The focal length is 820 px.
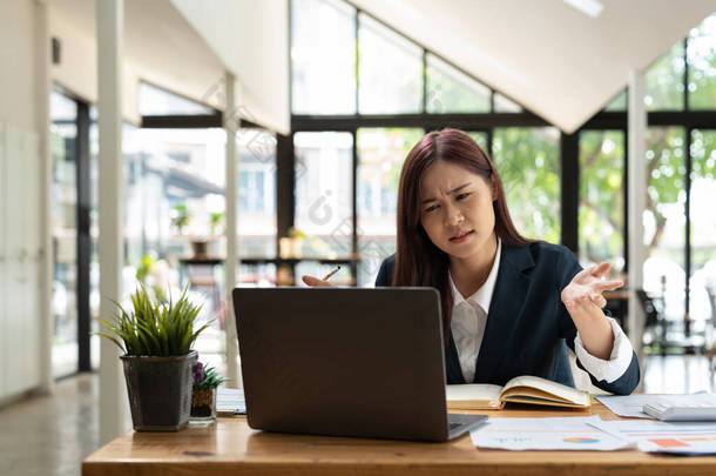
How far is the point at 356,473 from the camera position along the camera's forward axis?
1181 mm

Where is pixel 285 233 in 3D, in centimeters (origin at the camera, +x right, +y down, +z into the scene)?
(-91, -6, 1036)

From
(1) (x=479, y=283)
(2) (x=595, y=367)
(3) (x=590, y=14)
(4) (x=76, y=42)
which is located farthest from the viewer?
(4) (x=76, y=42)

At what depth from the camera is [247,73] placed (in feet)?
25.4

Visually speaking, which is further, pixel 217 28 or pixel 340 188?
pixel 340 188

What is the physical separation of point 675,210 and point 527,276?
8.46 m

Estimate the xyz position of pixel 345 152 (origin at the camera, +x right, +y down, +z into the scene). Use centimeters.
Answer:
(-16, -108, 1041)

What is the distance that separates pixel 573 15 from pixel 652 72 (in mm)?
4000

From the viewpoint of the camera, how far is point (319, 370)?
1.31 m

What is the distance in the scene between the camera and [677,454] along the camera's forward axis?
120 centimetres

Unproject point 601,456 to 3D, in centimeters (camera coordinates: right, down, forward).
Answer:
(35, 32, 120)

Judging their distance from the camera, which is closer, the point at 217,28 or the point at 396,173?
the point at 217,28

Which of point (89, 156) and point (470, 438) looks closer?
point (470, 438)

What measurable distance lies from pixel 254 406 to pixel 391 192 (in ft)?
29.8

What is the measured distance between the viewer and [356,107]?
10.5m

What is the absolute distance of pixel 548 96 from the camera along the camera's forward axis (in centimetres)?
892

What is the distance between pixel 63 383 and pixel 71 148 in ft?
7.10

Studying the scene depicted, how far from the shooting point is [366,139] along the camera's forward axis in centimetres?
1040

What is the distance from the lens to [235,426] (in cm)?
146

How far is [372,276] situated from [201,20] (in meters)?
5.04

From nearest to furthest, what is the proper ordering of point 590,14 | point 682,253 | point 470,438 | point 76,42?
point 470,438 → point 590,14 → point 76,42 → point 682,253

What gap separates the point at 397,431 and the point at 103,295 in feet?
10.1

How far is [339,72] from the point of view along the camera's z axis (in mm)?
10586
